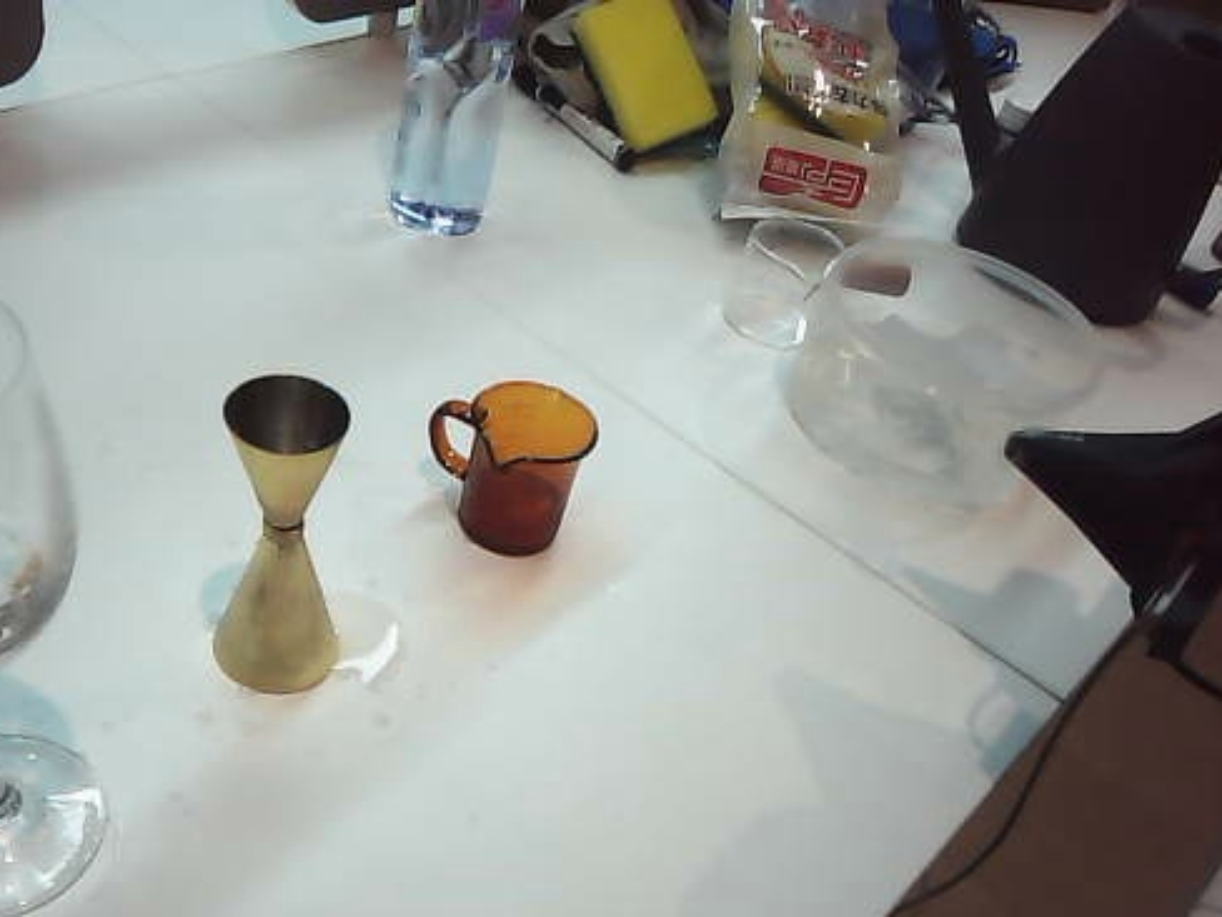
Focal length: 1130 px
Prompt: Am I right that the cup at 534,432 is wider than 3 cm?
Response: yes

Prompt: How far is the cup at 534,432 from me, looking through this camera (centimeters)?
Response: Roughly 52 cm from the viewpoint.

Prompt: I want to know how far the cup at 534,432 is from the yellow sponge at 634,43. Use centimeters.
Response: About 43 cm apart.

